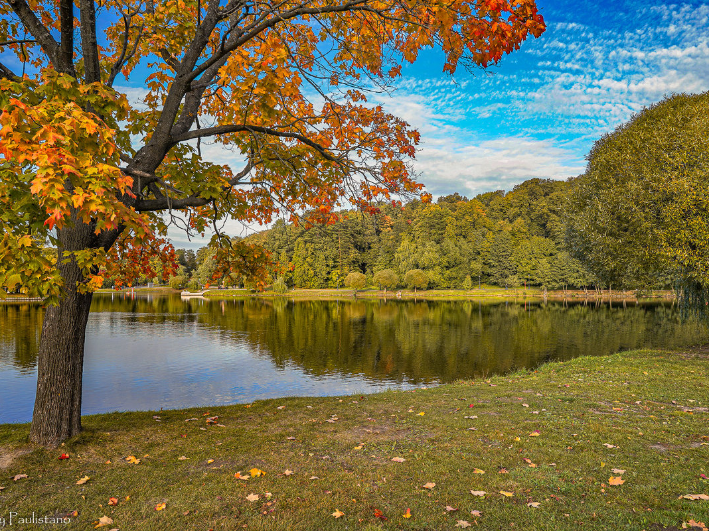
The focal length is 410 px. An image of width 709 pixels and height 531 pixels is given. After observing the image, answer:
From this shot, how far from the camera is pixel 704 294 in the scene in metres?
17.8

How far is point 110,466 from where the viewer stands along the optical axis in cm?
526

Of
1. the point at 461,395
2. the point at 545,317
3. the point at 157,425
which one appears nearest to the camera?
the point at 157,425

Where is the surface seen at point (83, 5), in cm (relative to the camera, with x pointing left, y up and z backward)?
(403, 387, -604)

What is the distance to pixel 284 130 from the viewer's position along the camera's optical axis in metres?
7.63

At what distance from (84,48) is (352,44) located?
4193mm

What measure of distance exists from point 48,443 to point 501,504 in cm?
608

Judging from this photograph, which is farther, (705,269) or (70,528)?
(705,269)

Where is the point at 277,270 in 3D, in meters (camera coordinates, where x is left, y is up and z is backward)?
(1.52, -0.09, -8.01)

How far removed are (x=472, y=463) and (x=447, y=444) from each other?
75 centimetres

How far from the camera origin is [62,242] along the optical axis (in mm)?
5691

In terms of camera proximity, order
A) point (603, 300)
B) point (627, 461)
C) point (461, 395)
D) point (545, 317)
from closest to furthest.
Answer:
point (627, 461)
point (461, 395)
point (545, 317)
point (603, 300)

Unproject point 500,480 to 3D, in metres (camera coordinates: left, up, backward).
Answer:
(-1.67, -2.47, -4.73)

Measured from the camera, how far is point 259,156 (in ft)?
23.3

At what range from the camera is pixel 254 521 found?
3.93m

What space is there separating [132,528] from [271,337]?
23344 mm

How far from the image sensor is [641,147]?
17.5 metres

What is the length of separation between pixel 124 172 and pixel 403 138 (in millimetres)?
4155

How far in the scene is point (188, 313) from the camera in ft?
141

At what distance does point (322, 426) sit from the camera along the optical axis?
7.02 metres

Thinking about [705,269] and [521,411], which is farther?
[705,269]

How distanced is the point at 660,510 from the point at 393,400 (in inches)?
219

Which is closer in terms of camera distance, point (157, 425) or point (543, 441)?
point (543, 441)
